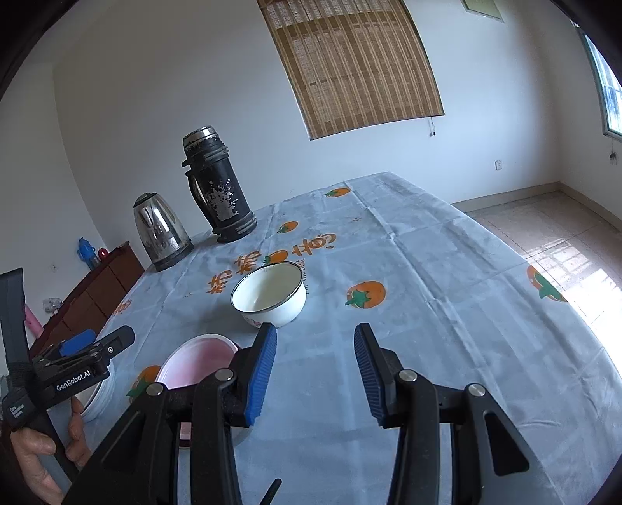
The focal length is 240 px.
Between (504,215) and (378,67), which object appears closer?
(378,67)

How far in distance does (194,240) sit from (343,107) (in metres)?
1.529

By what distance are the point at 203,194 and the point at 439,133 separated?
1946 millimetres

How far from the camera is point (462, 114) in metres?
1.477

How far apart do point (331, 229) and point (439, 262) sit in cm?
25.6

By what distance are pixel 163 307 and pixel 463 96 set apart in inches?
97.86

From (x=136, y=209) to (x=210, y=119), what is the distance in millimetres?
1379

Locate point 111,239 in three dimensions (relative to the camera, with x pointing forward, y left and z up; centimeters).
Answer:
(200.8, 232.0, 31.8)

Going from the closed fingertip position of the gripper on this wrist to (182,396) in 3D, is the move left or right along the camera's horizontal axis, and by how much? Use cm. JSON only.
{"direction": "left", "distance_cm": 4.8}

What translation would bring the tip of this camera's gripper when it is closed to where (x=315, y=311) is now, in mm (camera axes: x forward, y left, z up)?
(189, -2, -23)

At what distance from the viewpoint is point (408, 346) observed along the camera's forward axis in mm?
228

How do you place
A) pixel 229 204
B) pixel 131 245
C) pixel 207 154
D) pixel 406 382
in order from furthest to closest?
pixel 131 245 → pixel 229 204 → pixel 207 154 → pixel 406 382

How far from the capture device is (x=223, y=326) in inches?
13.65

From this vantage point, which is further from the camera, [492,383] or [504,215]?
[504,215]

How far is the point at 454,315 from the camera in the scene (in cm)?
23.6

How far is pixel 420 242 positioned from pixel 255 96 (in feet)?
5.793

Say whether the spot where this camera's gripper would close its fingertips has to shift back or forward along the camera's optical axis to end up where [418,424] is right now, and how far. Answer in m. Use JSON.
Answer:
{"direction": "back", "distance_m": 0.077}

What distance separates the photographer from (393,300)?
0.290 metres

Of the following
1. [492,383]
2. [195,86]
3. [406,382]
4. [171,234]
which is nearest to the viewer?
[406,382]

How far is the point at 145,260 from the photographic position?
218.0 centimetres

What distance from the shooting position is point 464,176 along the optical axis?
1.774 metres

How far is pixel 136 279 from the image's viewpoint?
208.2 centimetres

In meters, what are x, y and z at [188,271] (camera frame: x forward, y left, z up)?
(0.578, 0.333, -0.011)

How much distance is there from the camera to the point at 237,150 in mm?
1668

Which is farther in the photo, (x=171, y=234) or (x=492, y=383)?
(x=171, y=234)

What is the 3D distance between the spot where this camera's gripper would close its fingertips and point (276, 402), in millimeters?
142

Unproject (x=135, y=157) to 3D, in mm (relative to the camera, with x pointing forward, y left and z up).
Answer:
(1578, 1651, 1016)
